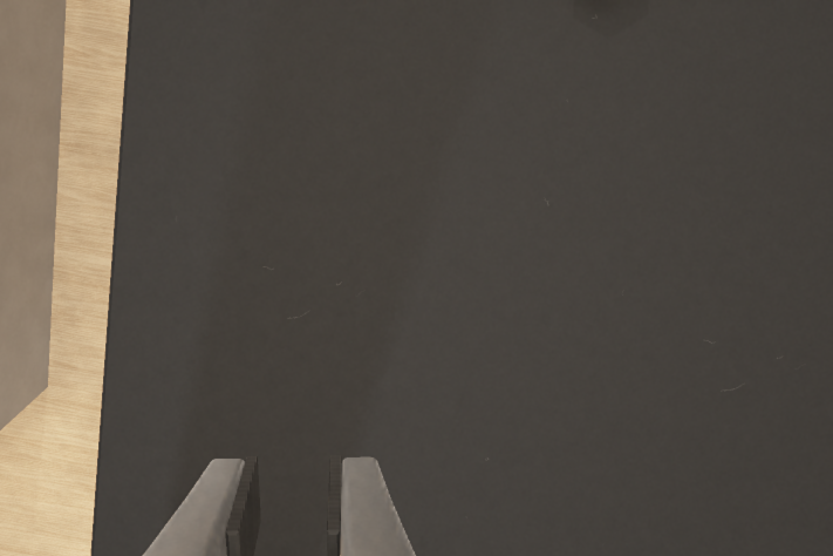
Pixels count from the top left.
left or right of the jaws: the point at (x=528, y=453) The point at (x=528, y=453)? right.
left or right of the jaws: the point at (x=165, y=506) The point at (x=165, y=506)? left.
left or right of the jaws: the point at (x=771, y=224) The point at (x=771, y=224)? right.
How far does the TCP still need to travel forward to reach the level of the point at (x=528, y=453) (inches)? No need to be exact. 6 in or so.
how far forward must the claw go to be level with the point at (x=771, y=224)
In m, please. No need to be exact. Roughly 0.15 m ahead of the tips.
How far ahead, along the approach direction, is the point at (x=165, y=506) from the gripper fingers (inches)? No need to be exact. The point at (x=165, y=506): 6 in.
